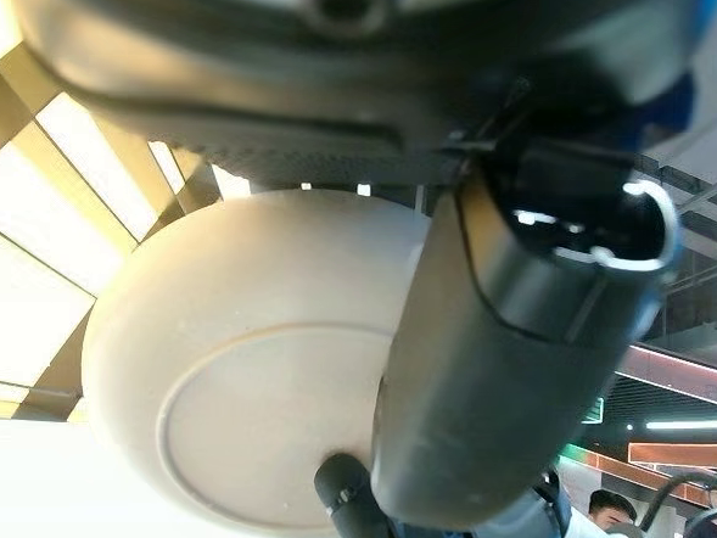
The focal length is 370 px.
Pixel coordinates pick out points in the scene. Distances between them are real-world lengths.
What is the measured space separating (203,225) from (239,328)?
0.031 m

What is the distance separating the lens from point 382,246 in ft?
0.325

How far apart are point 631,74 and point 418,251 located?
59 mm

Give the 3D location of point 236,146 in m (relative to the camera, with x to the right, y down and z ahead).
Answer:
(-0.021, -0.021, 0.066)

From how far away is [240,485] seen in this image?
0.435 ft

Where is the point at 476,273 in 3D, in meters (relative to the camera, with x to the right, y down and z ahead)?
(0.015, 0.001, 0.047)

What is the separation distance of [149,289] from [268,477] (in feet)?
0.257

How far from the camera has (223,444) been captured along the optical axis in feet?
0.406

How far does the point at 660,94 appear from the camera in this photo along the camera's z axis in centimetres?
3.8

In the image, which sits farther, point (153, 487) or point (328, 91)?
point (153, 487)

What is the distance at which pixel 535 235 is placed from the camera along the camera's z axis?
0.041 m

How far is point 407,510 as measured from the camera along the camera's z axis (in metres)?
0.071

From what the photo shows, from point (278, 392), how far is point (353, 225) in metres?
0.059

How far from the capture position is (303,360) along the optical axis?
4.39 inches

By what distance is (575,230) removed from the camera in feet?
0.140

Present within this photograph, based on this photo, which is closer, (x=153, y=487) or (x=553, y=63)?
(x=553, y=63)

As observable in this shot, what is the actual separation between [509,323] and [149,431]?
11.7 centimetres

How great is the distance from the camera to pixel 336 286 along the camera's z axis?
4.03 inches

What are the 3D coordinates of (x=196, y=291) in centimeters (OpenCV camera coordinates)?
(-4.5, 0.7, 10.7)

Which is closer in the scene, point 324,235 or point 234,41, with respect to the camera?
point 234,41

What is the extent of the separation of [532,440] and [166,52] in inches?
3.11
